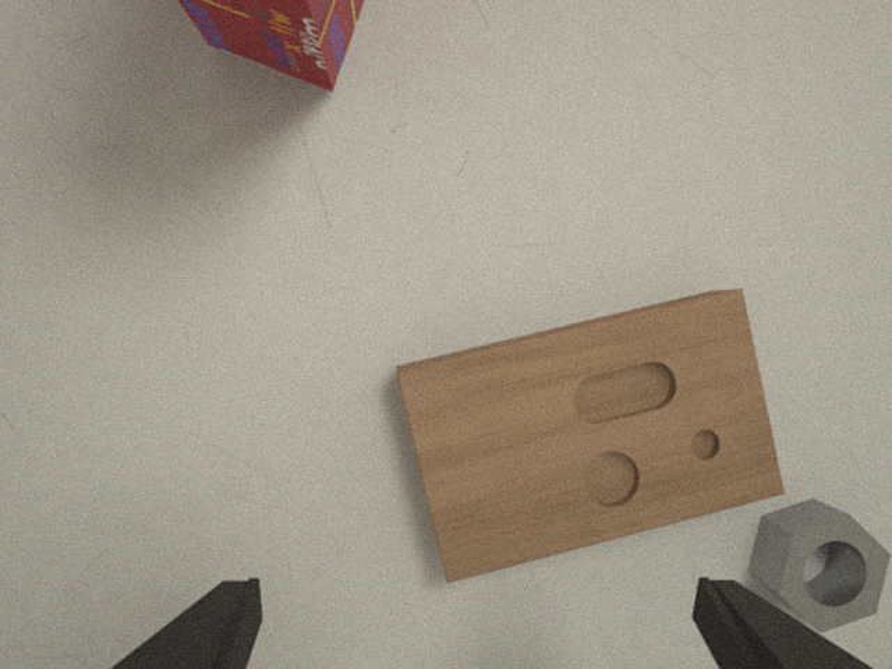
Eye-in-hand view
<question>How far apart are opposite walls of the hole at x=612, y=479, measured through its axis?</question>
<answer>0.6 inches.</answer>
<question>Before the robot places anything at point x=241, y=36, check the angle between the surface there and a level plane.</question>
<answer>90 degrees.</answer>
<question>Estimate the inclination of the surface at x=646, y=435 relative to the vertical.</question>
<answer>90 degrees.</answer>
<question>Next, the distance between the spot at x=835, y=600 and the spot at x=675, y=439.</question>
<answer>2.9 inches.</answer>
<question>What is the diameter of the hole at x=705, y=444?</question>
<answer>0.4 inches.</answer>
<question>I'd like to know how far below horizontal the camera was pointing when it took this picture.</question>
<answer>85 degrees.</answer>
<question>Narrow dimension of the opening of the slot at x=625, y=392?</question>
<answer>0.5 inches.</answer>
